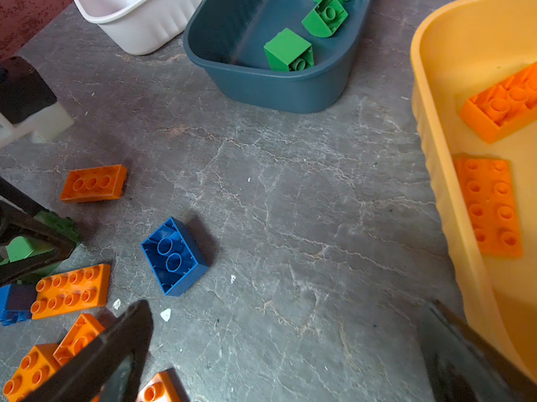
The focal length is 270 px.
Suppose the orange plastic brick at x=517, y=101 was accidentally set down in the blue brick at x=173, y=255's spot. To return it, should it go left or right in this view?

right

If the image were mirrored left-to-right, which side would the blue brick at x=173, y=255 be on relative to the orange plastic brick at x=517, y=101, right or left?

right

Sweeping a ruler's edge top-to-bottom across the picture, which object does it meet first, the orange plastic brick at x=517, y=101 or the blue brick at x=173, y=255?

the orange plastic brick

